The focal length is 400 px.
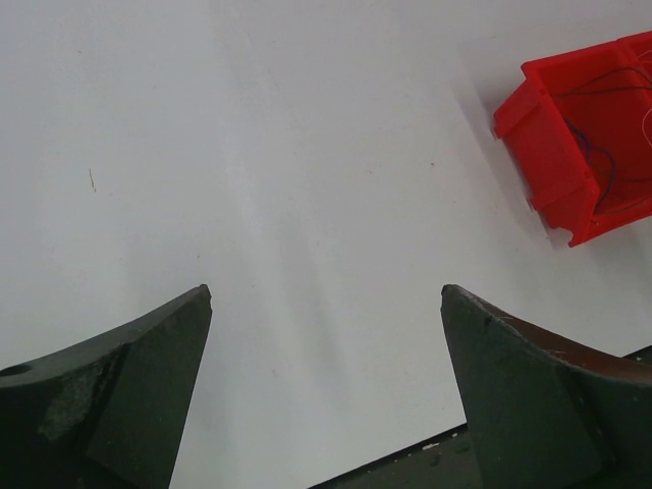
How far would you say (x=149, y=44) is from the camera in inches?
16.37

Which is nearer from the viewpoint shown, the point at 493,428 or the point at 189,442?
the point at 493,428

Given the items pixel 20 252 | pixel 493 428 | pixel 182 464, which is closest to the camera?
pixel 493 428

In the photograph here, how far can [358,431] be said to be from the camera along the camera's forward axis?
34.5 cm

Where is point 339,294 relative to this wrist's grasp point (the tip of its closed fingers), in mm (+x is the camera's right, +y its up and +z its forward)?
(11, -27, 226)

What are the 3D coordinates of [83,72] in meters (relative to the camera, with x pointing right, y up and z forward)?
(-0.248, 0.176, 0.397)

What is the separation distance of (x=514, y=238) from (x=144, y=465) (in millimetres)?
407

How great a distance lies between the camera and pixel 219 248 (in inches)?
14.56

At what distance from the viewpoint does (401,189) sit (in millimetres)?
414

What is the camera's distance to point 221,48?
427 mm

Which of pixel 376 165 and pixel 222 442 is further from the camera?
pixel 376 165

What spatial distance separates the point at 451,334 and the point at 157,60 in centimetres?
41.9

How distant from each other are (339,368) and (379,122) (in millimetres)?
259

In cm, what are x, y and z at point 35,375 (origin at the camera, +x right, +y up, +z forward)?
(-5.3, -2.3, 7.1)

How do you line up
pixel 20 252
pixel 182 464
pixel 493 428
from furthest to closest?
pixel 20 252 > pixel 182 464 > pixel 493 428

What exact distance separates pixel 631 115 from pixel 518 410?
450 mm

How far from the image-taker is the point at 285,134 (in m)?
0.411

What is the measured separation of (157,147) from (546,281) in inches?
16.39

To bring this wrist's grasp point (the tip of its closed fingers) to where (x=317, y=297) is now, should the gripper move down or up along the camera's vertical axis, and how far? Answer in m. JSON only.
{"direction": "down", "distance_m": 0.029}

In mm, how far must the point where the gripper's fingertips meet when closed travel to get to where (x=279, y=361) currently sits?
222

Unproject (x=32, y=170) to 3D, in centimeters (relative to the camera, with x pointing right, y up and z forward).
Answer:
(-27.5, 7.1, 36.4)

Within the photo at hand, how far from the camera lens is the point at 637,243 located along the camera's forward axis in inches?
17.27

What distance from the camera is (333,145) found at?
1.364 ft

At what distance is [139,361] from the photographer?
94 mm

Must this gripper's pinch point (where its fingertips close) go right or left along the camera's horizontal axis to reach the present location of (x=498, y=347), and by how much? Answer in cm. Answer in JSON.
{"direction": "right", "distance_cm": 4.5}

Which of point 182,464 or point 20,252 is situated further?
point 20,252

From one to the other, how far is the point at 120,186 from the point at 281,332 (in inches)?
8.01
